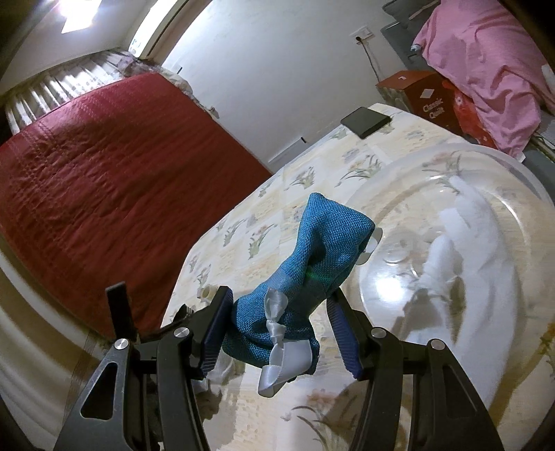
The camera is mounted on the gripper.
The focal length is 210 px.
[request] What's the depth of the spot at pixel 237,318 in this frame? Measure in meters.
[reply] About 0.101 meters.
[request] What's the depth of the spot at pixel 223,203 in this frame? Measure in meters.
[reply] About 1.284 meters.
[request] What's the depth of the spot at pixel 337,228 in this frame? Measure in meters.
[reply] About 0.104 meters.
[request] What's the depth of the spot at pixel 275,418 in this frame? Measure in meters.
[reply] About 0.152 meters.
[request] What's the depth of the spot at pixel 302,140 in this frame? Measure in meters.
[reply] About 1.680 meters.
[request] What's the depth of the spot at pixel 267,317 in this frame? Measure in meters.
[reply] About 0.093 meters.
